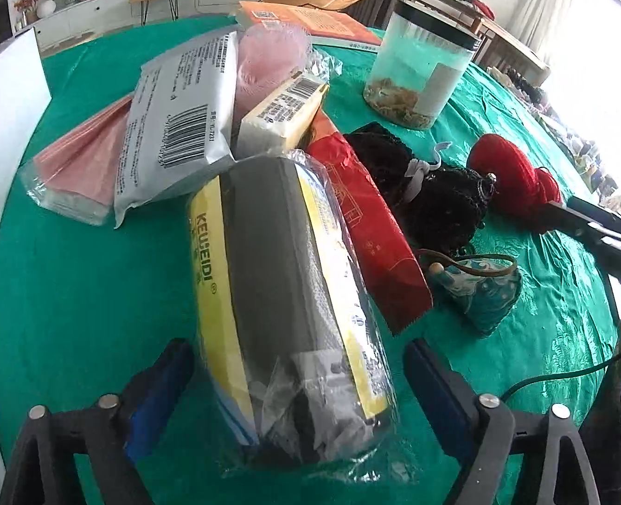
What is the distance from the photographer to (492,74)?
0.694 meters

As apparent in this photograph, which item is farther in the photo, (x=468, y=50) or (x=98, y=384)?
(x=468, y=50)

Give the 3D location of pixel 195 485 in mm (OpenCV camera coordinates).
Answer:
(-47, 97, 83)

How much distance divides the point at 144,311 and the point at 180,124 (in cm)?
9.2

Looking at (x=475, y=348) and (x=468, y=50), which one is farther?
(x=468, y=50)

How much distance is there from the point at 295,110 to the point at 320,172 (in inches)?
1.78

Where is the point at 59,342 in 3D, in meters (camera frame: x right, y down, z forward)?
(-0.123, 0.043, 0.095)

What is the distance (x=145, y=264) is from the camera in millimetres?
127

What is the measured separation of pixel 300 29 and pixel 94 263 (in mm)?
195

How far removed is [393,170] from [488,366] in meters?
0.134

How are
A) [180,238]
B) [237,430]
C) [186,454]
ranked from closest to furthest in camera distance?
[237,430], [186,454], [180,238]

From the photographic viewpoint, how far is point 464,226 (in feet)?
0.512

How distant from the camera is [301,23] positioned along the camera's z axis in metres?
0.308

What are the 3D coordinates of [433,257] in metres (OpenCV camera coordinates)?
(0.072, 0.002, 0.158)

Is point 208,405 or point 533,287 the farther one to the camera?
point 533,287

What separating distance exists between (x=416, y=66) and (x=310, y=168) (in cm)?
17.9

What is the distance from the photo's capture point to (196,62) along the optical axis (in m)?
0.128

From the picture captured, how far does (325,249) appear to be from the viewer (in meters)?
0.090

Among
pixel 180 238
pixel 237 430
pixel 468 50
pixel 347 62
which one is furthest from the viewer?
pixel 347 62

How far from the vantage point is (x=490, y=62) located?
2179 millimetres

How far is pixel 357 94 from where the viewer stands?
0.841ft

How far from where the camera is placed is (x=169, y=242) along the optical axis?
0.446 ft

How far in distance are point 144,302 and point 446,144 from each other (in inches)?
10.92
